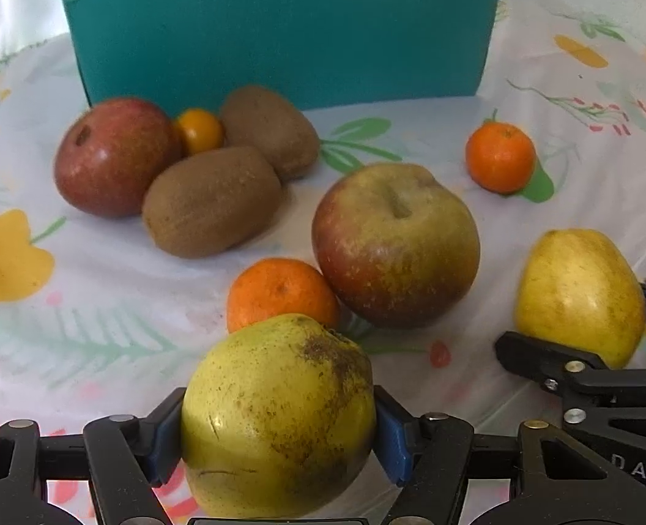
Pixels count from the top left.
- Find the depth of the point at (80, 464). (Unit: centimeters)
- 8 cm
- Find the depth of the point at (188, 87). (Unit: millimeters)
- 255 mm
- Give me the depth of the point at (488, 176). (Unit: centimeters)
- 25 cm
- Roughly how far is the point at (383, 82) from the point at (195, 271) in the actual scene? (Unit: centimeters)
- 19 cm
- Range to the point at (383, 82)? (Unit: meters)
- 0.30 m
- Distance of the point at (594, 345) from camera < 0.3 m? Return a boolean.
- true
